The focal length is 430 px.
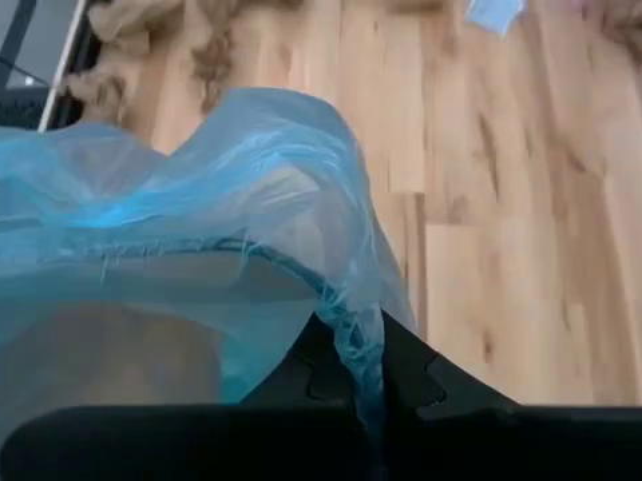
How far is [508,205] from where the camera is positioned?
1.352ft

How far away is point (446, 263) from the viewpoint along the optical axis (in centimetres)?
39.4

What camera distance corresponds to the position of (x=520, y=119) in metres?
0.444

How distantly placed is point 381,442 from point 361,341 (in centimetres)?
1.8

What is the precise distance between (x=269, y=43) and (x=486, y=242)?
0.319 metres

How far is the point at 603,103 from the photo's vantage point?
44.9cm

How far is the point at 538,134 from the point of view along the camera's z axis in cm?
43.8

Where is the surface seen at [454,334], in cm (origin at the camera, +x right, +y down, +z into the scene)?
(11.5, 8.1, 37.3)

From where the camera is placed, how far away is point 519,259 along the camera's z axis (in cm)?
39.4

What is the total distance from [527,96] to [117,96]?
0.424 m

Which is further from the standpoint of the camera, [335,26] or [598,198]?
[335,26]

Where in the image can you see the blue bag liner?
(155, 213)

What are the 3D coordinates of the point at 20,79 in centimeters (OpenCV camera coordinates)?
(-111.8, -60.0, 159.4)

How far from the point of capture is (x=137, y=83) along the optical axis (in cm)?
47.3

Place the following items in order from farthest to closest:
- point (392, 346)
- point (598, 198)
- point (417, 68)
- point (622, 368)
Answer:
point (417, 68)
point (598, 198)
point (622, 368)
point (392, 346)

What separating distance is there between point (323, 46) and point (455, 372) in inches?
18.86

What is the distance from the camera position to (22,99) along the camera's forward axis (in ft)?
2.645

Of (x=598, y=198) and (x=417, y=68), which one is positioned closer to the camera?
(x=598, y=198)
